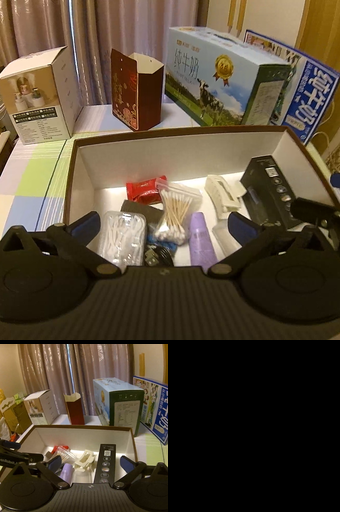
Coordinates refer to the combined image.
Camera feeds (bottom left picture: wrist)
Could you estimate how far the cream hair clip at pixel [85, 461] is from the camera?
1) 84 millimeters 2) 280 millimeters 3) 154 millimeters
2) 280 millimeters
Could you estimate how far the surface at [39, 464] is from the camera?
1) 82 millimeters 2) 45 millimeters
1) 82 millimeters
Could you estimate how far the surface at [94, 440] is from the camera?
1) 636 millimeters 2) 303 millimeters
2) 303 millimeters
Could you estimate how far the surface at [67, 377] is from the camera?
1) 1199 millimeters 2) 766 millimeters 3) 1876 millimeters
1) 1199 millimeters
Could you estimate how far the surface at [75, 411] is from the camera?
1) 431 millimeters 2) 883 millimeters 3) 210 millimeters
1) 431 millimeters
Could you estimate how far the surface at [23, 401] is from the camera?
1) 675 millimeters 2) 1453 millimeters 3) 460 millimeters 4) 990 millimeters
3) 460 millimeters
